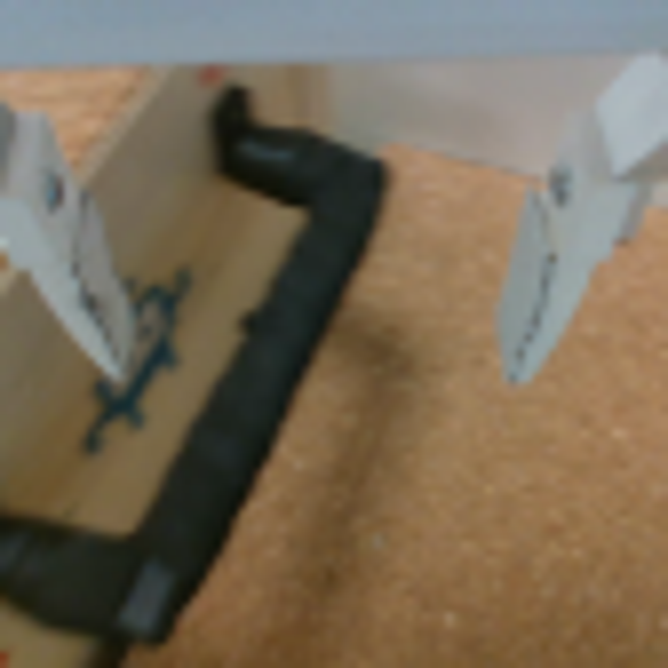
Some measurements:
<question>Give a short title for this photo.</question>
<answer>Gripper near a black handle</answer>
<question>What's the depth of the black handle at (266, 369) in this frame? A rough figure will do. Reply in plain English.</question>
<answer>Somewhere near 332 mm.</answer>
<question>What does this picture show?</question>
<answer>Two pale gripper fingers are near a black wrapped handle on a light wooden panel, above a speckled brown surface.</answer>
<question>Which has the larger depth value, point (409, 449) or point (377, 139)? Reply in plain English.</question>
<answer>It would be point (377, 139).</answer>
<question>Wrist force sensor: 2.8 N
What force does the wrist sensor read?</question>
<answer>2.8 N</answer>
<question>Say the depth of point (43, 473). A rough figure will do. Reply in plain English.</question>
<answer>Roughly 352 mm from the viewpoint.</answer>
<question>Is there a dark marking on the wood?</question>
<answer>Yes, a dark blue one</answer>
